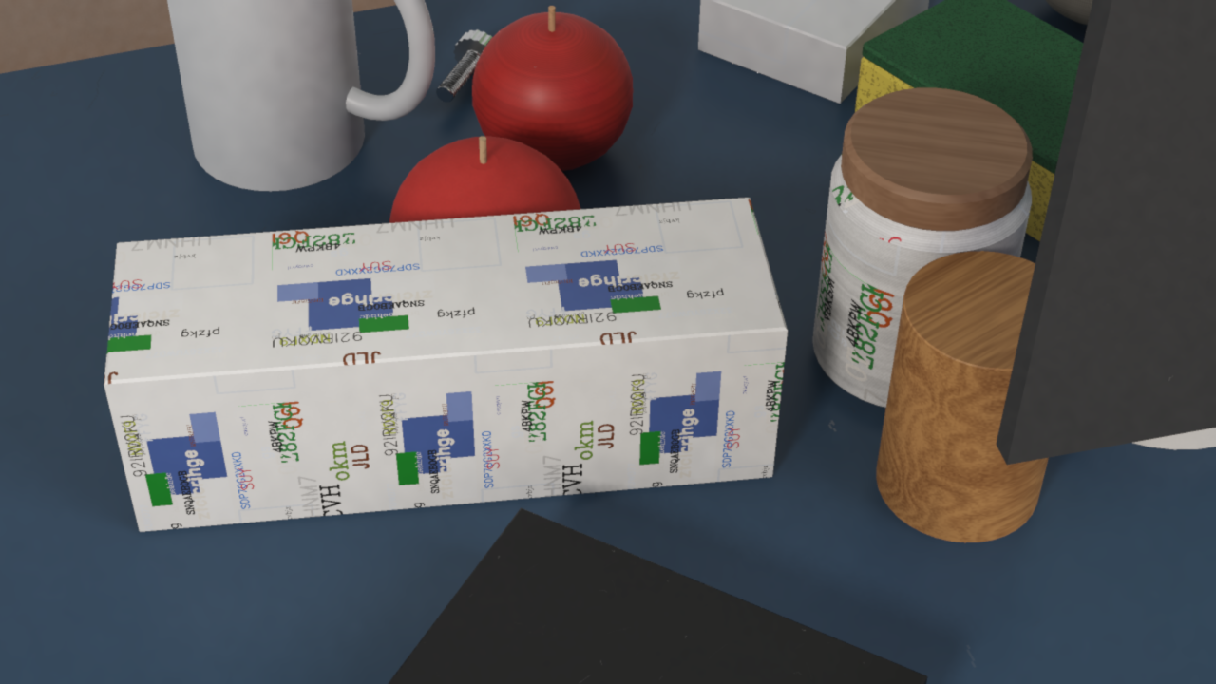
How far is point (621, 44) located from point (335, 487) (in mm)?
289

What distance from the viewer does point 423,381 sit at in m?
0.594

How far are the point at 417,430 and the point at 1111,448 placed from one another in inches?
9.41

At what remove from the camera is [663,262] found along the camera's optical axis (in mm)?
620

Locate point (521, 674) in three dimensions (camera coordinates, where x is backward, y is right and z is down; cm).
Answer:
(-54.9, -2.5, 9.6)

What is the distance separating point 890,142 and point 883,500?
0.119 meters

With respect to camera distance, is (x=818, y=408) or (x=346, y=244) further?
(x=818, y=408)

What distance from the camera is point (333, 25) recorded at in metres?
0.721

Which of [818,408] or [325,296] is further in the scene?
[818,408]

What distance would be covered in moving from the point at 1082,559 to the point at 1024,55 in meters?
0.229

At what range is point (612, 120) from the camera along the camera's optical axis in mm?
738

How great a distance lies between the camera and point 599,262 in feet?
2.034

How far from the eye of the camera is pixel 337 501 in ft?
2.056

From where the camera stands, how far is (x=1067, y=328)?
0.495m

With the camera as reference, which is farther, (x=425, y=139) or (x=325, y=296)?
(x=425, y=139)

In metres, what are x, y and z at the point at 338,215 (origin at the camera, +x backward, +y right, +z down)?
(-0.744, -0.105, -0.049)

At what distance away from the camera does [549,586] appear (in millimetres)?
573
